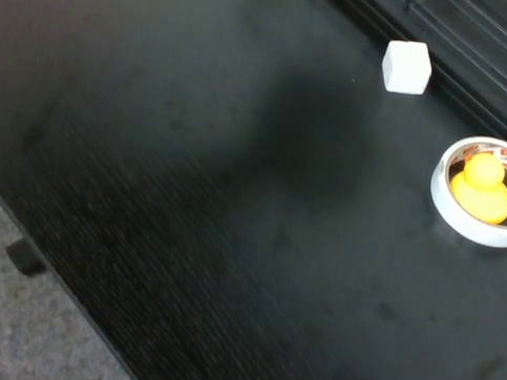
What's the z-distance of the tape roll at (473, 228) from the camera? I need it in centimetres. Approx. 49.5 cm
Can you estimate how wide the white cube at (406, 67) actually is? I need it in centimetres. Approx. 4.5 cm
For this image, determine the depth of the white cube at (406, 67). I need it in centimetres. Approx. 55.1 cm
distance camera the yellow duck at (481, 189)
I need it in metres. Approx. 0.497 m
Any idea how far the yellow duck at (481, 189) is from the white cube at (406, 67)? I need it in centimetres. Approx. 13.1 cm
